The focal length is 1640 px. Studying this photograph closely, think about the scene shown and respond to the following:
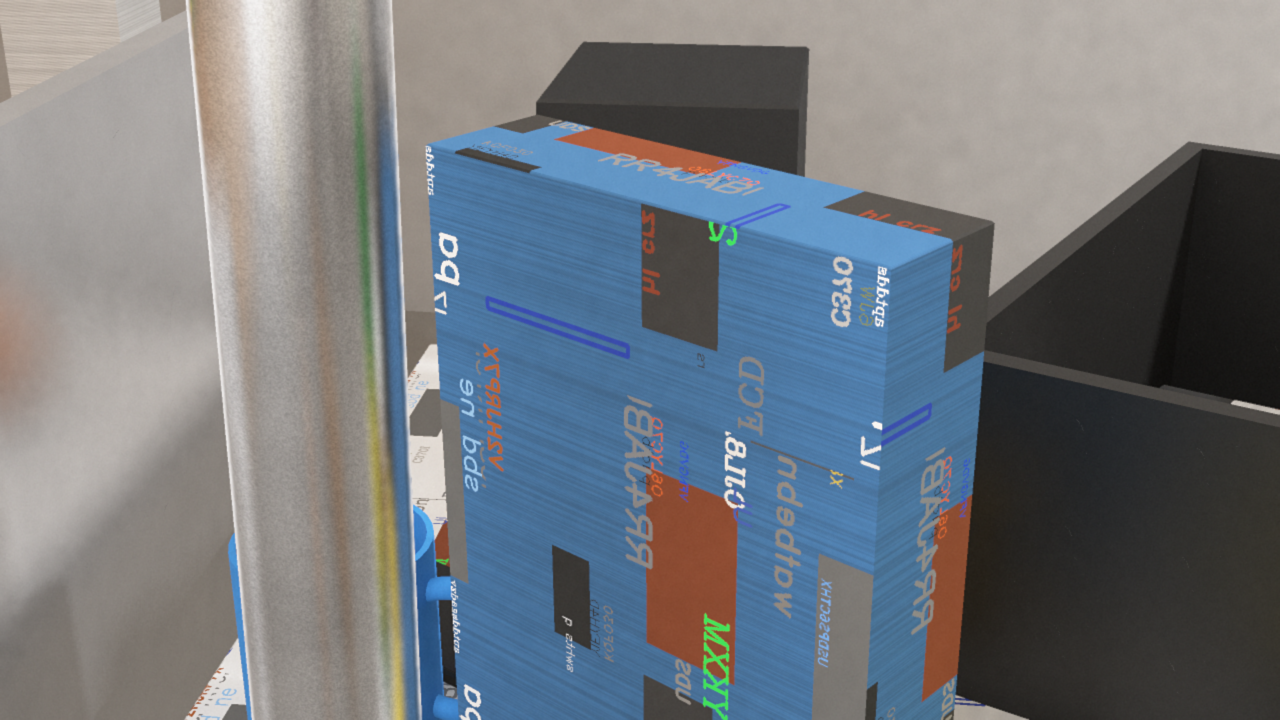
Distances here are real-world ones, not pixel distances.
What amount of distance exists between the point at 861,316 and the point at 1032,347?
357 millimetres

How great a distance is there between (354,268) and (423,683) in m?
0.37

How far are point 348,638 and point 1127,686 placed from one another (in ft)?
1.41

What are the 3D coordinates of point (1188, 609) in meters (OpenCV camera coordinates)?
(0.230, 0.105, 0.687)

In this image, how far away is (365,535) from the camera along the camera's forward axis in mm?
396

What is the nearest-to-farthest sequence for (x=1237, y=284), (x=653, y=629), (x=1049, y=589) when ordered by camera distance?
(x=653, y=629) < (x=1049, y=589) < (x=1237, y=284)

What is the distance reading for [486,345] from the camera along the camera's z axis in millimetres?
594

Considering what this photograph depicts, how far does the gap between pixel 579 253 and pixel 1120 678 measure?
335 millimetres

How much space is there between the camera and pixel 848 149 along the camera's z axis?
10.190ft

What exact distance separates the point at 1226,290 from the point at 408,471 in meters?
0.76

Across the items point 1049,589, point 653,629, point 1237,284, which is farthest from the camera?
point 1237,284

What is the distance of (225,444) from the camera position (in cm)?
96.2

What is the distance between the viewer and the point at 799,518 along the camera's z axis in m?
0.51

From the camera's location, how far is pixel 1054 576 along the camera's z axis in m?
0.72

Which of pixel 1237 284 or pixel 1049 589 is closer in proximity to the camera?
pixel 1049 589

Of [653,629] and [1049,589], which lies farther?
[1049,589]

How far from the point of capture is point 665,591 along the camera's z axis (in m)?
0.57

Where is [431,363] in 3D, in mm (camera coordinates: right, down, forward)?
(-145, 2, 1137)

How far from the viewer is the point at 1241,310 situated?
102.8 centimetres

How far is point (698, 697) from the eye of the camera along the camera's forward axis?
572mm

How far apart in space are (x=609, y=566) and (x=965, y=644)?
24.2 centimetres

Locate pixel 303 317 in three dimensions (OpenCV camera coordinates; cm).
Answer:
(-7.6, -1.0, 36.9)

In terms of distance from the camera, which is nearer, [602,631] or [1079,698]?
[602,631]
